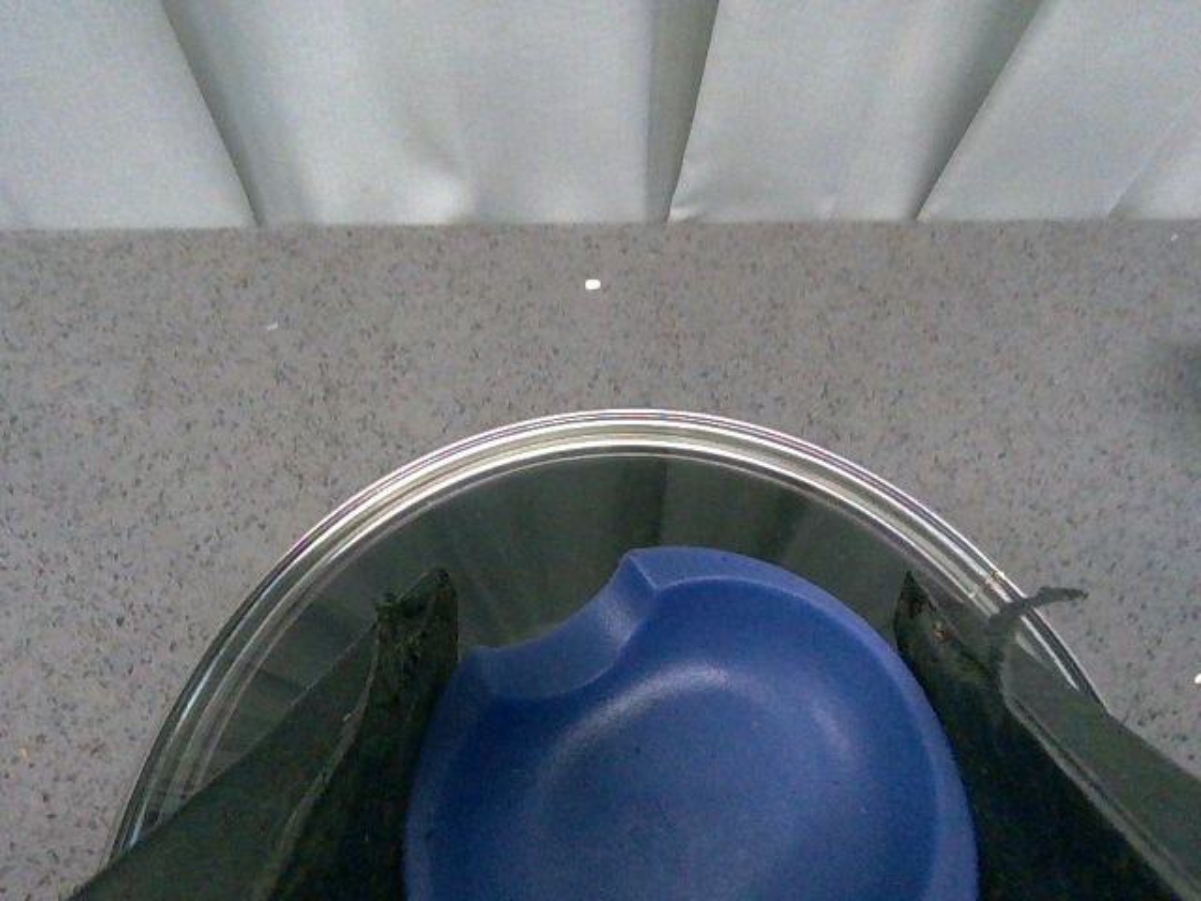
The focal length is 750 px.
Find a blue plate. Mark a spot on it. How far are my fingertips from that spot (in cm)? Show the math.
Where the fingertips would meet: at (675, 598), depth: about 10.2 cm
Blue plate: at (710, 736), depth: about 8.6 cm
Forward = object depth - fingertip depth = 8.6 - 10.2 = -1.6 cm
Right of the fingertips: about 0.2 cm
Down from the fingertips: about 1.3 cm
Distance = sqrt(forward^2 + right^2 + down^2) = sqrt((-1.6)^2 + 0.2^2 + 1.3^2) = 2.1 cm
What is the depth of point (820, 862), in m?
0.08
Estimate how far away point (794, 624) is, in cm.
8.7
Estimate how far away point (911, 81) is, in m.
0.31
